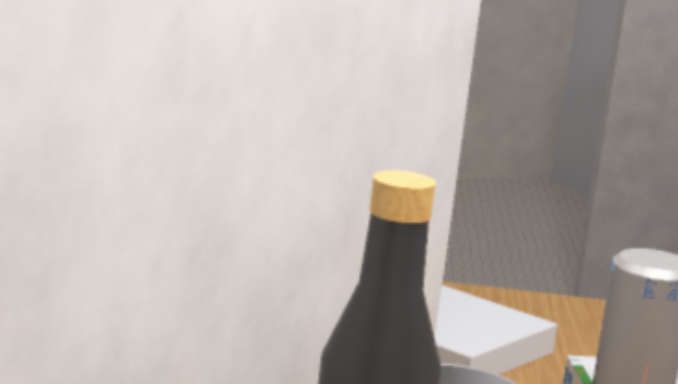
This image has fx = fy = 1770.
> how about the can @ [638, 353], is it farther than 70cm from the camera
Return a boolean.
true
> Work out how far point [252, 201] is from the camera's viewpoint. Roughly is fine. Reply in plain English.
It's 93cm away.
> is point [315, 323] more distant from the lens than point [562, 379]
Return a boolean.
false
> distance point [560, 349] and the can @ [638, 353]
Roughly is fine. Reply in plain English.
My estimate is 24cm.
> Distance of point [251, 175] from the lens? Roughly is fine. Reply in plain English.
Approximately 92cm.
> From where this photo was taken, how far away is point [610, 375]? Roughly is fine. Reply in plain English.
Roughly 112cm from the viewpoint.
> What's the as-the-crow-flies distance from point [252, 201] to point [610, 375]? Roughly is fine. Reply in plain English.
roughly 31cm
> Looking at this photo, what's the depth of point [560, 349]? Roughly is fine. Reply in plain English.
134cm, roughly.
